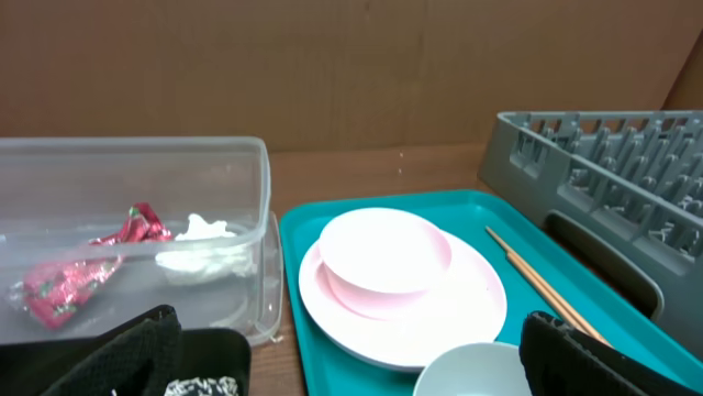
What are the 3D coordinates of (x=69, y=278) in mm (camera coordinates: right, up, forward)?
(-178, -50, 223)

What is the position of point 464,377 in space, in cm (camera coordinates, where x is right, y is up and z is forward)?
(7.7, -12.2, 24.4)

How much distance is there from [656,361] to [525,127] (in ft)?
1.195

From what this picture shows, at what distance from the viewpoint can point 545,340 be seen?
3.33 inches

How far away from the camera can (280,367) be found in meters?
0.269

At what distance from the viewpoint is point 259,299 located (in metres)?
0.285

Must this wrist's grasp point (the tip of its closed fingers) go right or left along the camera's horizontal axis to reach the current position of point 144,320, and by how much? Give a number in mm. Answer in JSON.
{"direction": "left", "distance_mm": 47}

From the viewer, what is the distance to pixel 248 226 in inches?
16.07

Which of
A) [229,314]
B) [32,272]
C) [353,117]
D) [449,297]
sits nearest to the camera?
[32,272]

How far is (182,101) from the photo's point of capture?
0.538m

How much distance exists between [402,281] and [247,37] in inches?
16.37

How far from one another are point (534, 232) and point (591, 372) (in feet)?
1.305

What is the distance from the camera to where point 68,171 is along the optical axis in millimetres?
355

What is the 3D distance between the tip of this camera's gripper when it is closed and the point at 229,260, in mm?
166

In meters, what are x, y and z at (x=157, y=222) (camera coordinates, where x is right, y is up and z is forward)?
(-0.200, -0.024, 0.364)

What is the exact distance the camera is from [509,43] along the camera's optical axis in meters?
0.635

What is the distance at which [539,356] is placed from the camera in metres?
0.087

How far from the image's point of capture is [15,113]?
1.611 feet

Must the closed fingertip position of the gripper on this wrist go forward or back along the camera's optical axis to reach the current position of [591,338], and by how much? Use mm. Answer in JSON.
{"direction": "back", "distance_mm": 19}

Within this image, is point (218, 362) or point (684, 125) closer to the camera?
point (218, 362)

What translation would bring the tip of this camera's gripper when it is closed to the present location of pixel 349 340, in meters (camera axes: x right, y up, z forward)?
(-0.001, -0.076, 0.183)

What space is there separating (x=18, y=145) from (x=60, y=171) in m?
0.038

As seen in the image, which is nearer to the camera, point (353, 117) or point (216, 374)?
point (216, 374)

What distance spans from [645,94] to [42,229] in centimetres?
110.3

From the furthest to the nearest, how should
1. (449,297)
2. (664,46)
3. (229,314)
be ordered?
(664,46)
(449,297)
(229,314)

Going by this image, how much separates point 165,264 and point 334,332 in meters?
0.132

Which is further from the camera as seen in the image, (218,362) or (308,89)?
(308,89)
